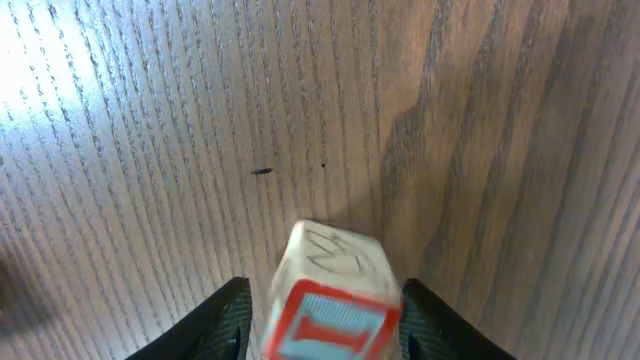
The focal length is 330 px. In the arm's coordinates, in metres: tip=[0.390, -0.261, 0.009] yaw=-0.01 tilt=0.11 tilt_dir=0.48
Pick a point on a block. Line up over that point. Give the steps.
Block: at (336, 294)
Spot straight below the gripper: (319, 295)
Offset right in the picture: about 0.004 m
Offset up in the picture: about 0.006 m
Picture right, in the arm's axes = (cos(yaw), sin(yaw)) = (cos(-0.01), sin(-0.01)) = (1.000, -0.010)
Picture up, in the arm's axes = (-sin(yaw), cos(yaw)) = (0.010, 1.000)
Move = offset right * picture right + offset up * picture up = 0.004 * (1.000, -0.010) + 0.006 * (0.010, 1.000) = (0.004, 0.006) m
Goal = tip + move = (0.390, -0.261) + (0.004, 0.006) = (0.394, -0.255) m
Length of the move = sqrt(0.004^2 + 0.006^2) = 0.007 m
Lined up before the move (within 0.02 m)? 0.007 < 0.02, so yes
